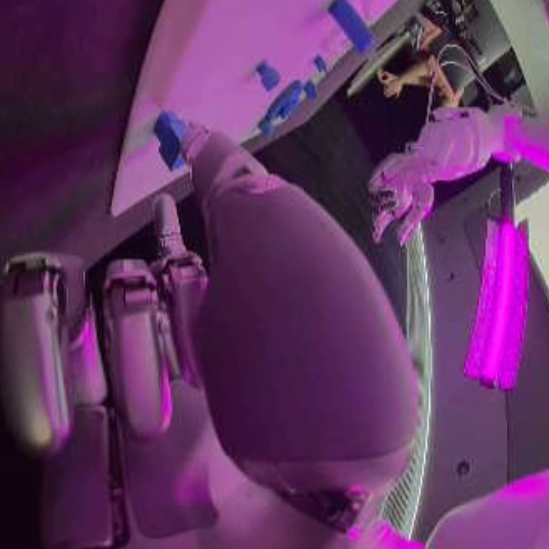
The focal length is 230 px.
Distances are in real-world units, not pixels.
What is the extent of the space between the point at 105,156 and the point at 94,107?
39 millimetres

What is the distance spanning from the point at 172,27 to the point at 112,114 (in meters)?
0.05

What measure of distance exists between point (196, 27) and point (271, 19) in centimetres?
5.1

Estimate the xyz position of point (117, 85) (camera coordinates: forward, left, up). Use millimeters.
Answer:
(67, 67, 66)

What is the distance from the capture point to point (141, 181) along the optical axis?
0.15 m

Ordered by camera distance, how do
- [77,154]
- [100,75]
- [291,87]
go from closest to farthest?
[100,75] < [77,154] < [291,87]

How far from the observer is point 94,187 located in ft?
0.36

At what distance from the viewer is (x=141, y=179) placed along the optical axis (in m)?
0.15

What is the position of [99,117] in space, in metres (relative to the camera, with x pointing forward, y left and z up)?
(0.072, 0.080, 0.058)

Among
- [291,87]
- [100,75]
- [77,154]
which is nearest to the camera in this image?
[100,75]

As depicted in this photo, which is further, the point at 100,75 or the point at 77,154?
the point at 77,154

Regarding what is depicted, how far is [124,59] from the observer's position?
5.9cm

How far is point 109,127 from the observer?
8.3cm

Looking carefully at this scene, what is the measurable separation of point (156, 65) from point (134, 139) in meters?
0.04

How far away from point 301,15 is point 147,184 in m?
0.17

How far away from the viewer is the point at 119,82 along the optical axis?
0.07 metres

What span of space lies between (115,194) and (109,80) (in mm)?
92

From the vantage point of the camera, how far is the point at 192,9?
0.183 feet

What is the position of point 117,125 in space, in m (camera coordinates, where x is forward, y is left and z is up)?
(0.088, 0.081, 0.062)

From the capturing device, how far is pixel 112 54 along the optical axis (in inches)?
2.05

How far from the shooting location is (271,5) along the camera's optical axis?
80mm

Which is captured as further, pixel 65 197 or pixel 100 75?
pixel 65 197
